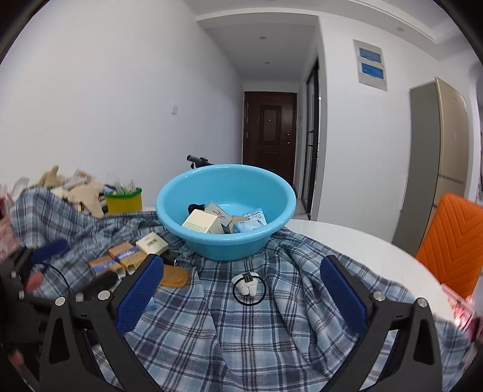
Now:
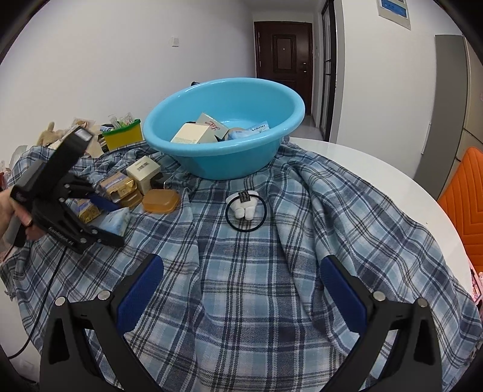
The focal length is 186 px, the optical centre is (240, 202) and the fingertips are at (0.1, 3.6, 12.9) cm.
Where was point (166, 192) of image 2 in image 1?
[177, 270]
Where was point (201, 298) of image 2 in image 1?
[222, 356]
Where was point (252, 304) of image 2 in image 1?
[263, 358]
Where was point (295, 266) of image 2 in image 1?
[293, 328]
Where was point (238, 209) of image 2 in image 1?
[242, 288]
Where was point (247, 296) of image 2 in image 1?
[258, 353]
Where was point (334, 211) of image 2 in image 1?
[320, 285]
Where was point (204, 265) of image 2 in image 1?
[219, 332]
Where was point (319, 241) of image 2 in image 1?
[310, 308]
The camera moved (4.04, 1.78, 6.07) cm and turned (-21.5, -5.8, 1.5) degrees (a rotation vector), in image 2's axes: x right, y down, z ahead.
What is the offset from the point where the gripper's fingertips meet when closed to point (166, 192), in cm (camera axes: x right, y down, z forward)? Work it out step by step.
Same point in image 1: (177, 270)
Lens distortion: small
Without the rotation = (177, 270) rotated by (21.5, 5.8, -1.5) degrees = (201, 198)
Disparity in x = 201 - 166 = 35 px
Pixels from centre = 201 - 240 = -39 px
Depth = (focal length · move right - pixels from centre · move ahead) / disparity = (186 · 4.04 - (-39) · 6.07) / 35 = (751.44 - (-236.73)) / 35 = 988.17 / 35 = 28.2 cm
Right of the camera ≈ -11.9 cm
Down from the camera ≈ -1.5 cm
From the fingertips = (right, down, depth) - fingertips = (-11.9, -1.5, 28.2) - (0.1, 3.6, 12.9) = (-12.0, -5.1, 15.3) cm
Is that point where the fingertips would close? no
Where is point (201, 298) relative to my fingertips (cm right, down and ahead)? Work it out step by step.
Same point in image 1: (222, 356)
Lens distortion: large, but it mostly cancels out here
Without the rotation = (222, 356) rotated by (21.5, 5.8, -1.5) degrees = (245, 263)
Disparity in x = 245 - 201 = 44 px
Pixels from centre = 245 - 240 = 5 px
Depth = (focal length · move right - pixels from centre · move ahead) / disparity = (186 · 4.04 - 5 · 6.07) / 44 = (751.44 - 30.35) / 44 = 721.09 / 44 = 16.4 cm
Right of the camera ≈ -3.9 cm
Down from the camera ≈ 9.6 cm
From the fingertips = (right, down, depth) - fingertips = (-3.9, 9.6, 16.4) - (0.1, 3.6, 12.9) = (-4.0, 6.0, 3.5) cm
Is that point where the fingertips would close? no
